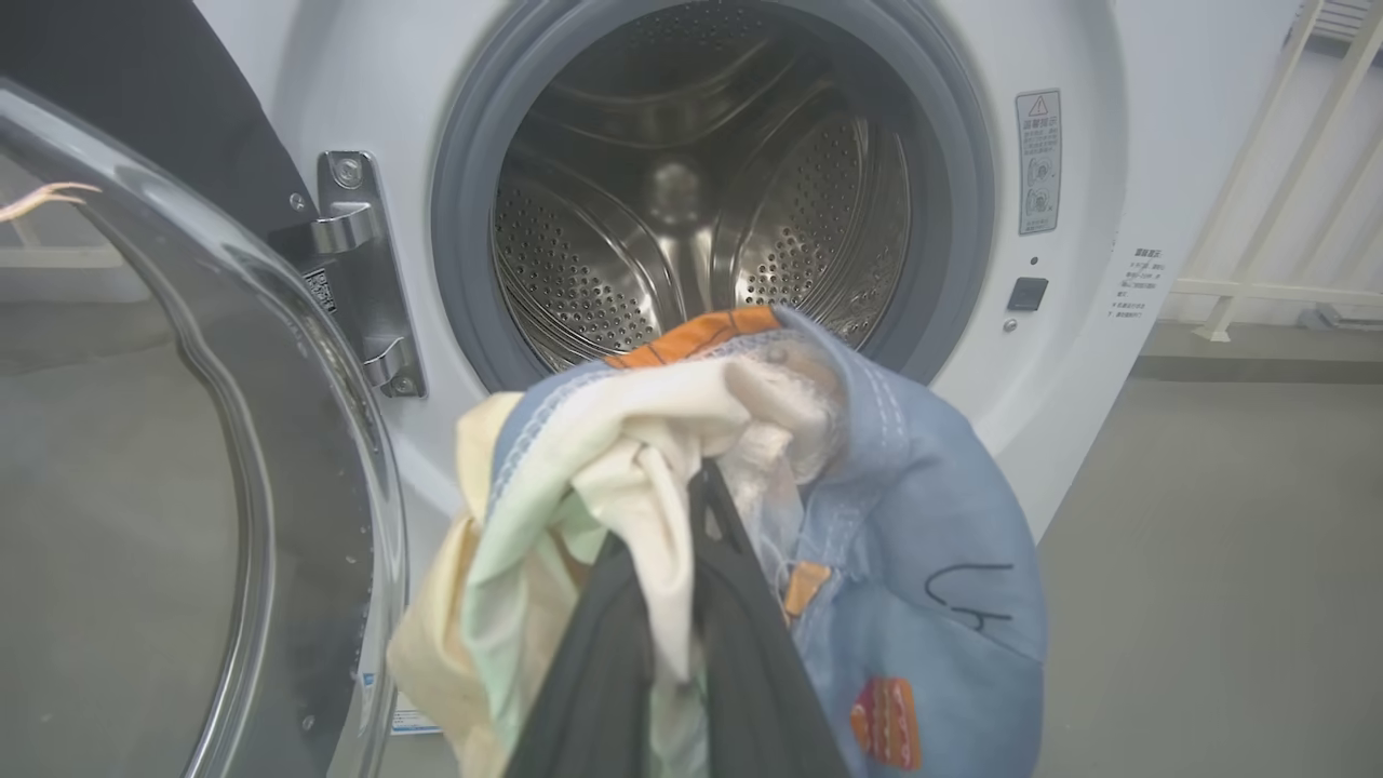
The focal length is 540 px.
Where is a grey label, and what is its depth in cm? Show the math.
Location: (1039, 104)
Opposite edges: (1037, 92), (1041, 232)
Apparent size = √((1041 − 1037)² + (232 − 92)²) = 140 px
Actual size ≈ 7.9 cm
Depth = focal length × actual size ÷ apparent size = 540 × 7.9 ÷ 140 = 30.5 cm
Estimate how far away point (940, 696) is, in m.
0.111
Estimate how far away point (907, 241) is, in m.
0.352
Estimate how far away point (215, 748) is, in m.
0.183
